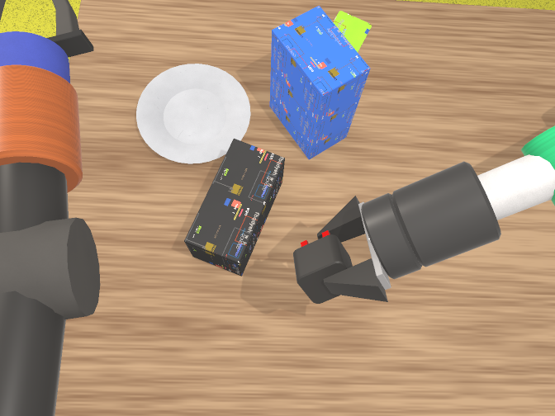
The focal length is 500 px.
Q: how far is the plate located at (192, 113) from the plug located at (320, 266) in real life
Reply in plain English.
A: Straight-line distance, the plug located at (320, 266) to the plate located at (192, 113): 13.9in.
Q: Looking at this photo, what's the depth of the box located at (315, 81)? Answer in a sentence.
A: The box located at (315, 81) lies at roughly 20.7in from the camera.
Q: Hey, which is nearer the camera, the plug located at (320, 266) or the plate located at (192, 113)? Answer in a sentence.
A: When the plug located at (320, 266) and the plate located at (192, 113) are compared by distance to the camera, the closer is the plug.
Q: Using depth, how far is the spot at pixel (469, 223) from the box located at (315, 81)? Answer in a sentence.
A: The distance from the spot at pixel (469, 223) to the box located at (315, 81) is 9.1in.
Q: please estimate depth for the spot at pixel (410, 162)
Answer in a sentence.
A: The camera's distance to the spot at pixel (410, 162) comes out to 26.7in.
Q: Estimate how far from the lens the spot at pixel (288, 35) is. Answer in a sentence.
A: The estimated depth of the spot at pixel (288, 35) from the camera is 21.3in.
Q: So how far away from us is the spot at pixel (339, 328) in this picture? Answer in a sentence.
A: The distance from the camera to the spot at pixel (339, 328) is 23.9in.
